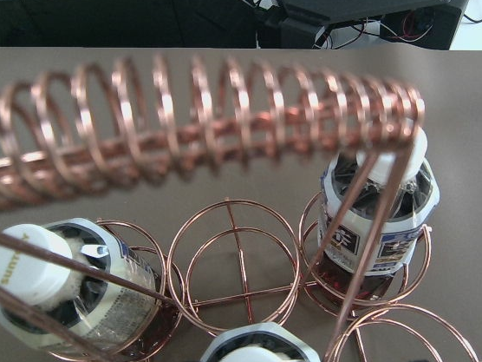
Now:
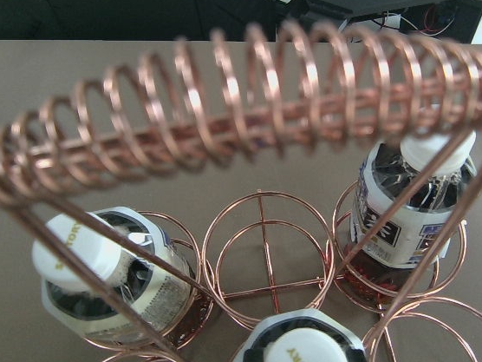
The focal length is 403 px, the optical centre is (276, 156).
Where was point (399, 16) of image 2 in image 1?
[378, 23]
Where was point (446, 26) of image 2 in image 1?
[425, 32]
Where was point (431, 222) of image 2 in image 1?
[388, 231]
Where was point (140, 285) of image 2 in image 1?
[93, 298]
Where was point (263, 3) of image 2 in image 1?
[243, 9]
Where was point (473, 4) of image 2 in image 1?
[450, 11]
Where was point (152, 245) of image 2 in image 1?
[108, 257]
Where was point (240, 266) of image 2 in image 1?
[214, 273]
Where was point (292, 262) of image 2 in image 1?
[266, 269]
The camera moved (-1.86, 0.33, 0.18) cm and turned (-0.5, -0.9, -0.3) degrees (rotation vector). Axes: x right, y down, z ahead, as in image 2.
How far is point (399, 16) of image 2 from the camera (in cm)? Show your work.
Same point in image 1: (378, 23)
Lens distortion: small
Corrected for the turn = (378, 23) rotated by (0.5, 0.9, 0.3) degrees = (386, 19)
Parallax in x = 386 − 399 = -13 px
Pixels from centre = 386 − 276 = 110 px
Depth = (focal length × move right − pixels from centre × move ahead) / parallax = (403 × (-1.86) − 110 × 0.18) / (-13) = (-749.58 − 19.8) / (-13) = -769.38 / (-13) = 59.2 cm
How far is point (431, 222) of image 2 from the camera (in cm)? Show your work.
Same point in image 1: (388, 231)
Lens distortion: small
Corrected for the turn = (388, 231) rotated by (0.5, 0.9, 0.3) degrees = (394, 228)
Parallax in x = 394 − 431 = -37 px
Pixels from centre = 394 − 276 = 118 px
Depth = (focal length × move right − pixels from centre × move ahead) / parallax = (403 × (-1.86) − 118 × 0.18) / (-37) = (-749.58 − 21.24) / (-37) = -770.82 / (-37) = 20.8 cm
